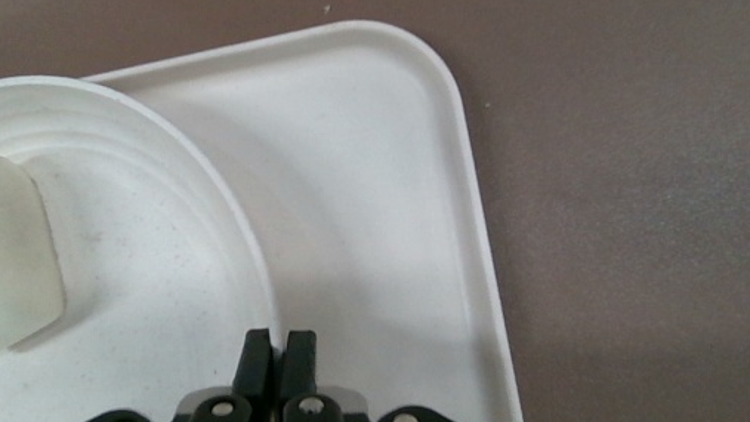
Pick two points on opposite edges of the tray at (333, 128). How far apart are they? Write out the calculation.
Real span: about 13.9 cm
Opposite edges: (245, 43), (519, 404)
Span in pixels = sqrt((519 - 245)^2 + (404 - 43)^2) = 453 px
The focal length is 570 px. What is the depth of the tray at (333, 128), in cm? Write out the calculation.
Depth = focal length * real span / span in pixels = 570 * 13.9 / 453 = 17.5 cm
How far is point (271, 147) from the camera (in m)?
0.194
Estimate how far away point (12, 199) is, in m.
0.193
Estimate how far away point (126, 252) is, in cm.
19.1
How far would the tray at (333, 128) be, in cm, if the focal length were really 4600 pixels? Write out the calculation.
Depth = focal length * real span / span in pixels = 4600 * 13.9 / 453 = 141.1 cm
